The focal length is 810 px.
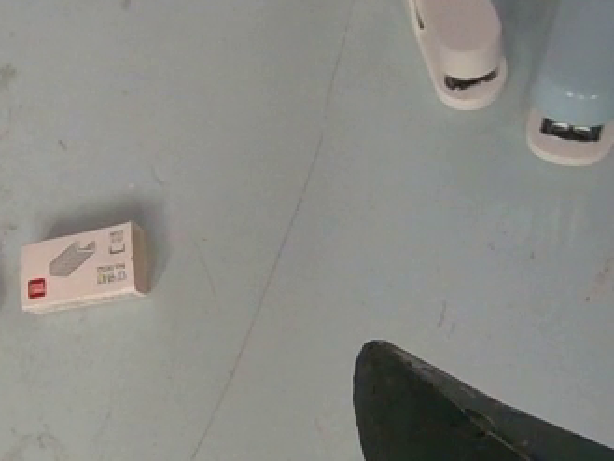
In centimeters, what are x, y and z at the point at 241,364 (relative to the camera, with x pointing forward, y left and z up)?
(32.5, 2.7, -5.4)

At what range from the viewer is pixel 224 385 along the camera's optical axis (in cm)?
32.4

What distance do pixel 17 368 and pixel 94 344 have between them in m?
0.039

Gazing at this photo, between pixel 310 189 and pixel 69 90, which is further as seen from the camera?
pixel 69 90

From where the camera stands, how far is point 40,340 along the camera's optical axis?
344mm

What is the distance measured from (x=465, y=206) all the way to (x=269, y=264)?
3.07 inches

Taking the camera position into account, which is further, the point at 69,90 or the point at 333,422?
the point at 69,90

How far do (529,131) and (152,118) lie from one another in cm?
15.7

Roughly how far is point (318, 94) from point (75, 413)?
0.172m

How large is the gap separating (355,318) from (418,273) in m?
0.029

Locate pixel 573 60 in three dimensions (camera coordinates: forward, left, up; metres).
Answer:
(0.288, -0.083, 0.055)

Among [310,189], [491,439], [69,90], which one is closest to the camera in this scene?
[491,439]

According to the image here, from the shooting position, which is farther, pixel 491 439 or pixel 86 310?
pixel 86 310

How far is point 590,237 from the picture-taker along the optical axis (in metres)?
0.318

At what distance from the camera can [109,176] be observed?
36.2 centimetres

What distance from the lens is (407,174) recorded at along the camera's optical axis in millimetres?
337

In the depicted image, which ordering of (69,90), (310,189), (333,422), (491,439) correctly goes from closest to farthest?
1. (491,439)
2. (333,422)
3. (310,189)
4. (69,90)

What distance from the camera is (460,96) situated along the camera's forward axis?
335 mm

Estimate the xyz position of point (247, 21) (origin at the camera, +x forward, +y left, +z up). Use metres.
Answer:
(0.373, 0.029, 0.095)

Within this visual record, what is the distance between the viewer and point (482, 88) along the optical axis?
0.331 metres

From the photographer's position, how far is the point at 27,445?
0.330 meters

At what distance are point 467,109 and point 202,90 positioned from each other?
0.113 m

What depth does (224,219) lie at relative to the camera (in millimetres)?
346
